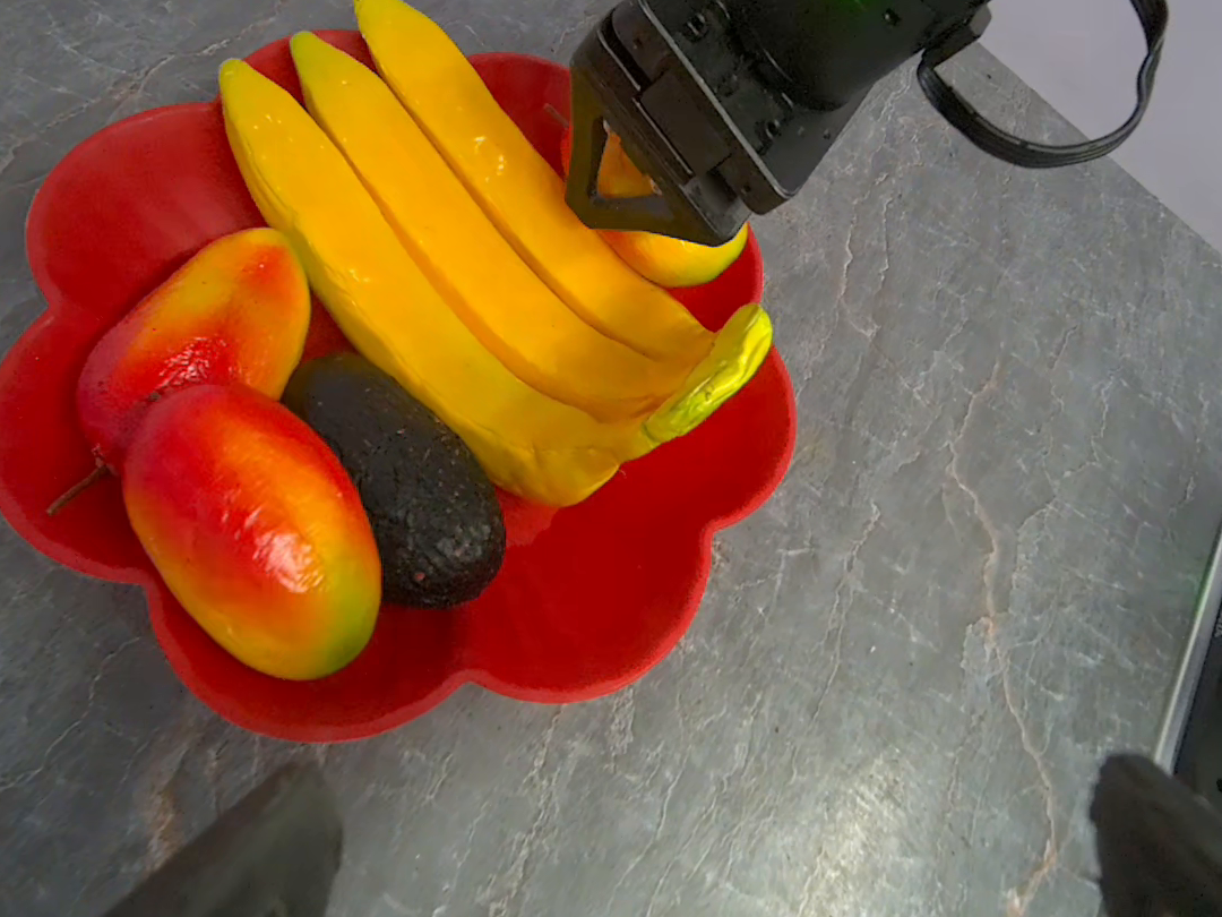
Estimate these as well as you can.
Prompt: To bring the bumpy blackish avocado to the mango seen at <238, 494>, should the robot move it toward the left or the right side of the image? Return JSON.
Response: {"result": "left"}

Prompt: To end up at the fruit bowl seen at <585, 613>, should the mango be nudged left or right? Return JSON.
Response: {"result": "right"}

